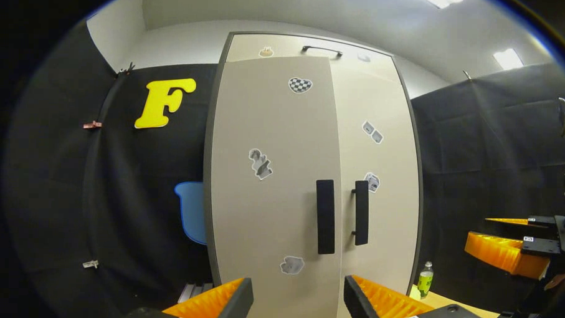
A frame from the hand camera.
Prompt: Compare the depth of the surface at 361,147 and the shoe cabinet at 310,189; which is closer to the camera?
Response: the shoe cabinet at 310,189

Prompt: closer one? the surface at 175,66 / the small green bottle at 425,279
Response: the small green bottle at 425,279

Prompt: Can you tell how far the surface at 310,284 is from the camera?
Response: 30.6 centimetres

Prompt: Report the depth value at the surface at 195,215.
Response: 80.7 centimetres

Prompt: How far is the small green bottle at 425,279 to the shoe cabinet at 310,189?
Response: 77.7 centimetres

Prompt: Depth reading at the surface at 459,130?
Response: 83.7 centimetres

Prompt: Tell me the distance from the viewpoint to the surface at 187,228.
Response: 77.7 centimetres

